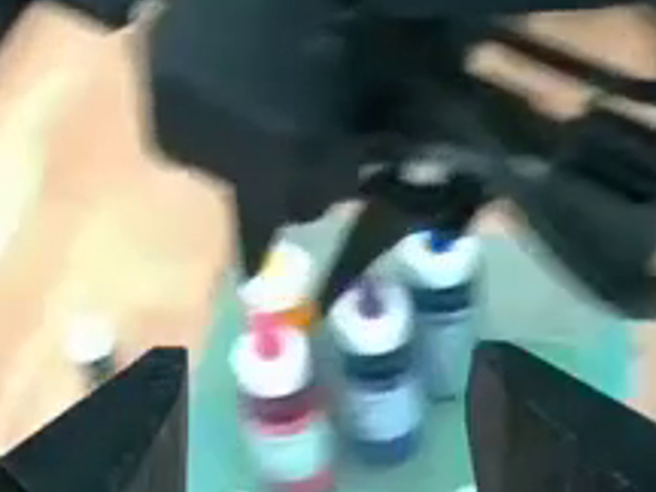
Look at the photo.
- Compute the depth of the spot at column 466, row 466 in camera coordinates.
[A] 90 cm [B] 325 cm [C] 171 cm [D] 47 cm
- D
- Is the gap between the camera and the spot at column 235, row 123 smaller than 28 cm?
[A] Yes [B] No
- A
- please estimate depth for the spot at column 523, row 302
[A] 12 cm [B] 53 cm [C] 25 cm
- B
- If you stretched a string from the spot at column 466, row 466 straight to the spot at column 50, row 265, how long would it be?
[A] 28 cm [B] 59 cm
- A
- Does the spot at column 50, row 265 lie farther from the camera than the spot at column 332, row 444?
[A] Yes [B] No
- A
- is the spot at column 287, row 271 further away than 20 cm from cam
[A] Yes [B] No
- A
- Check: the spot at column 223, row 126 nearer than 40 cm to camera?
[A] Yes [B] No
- A
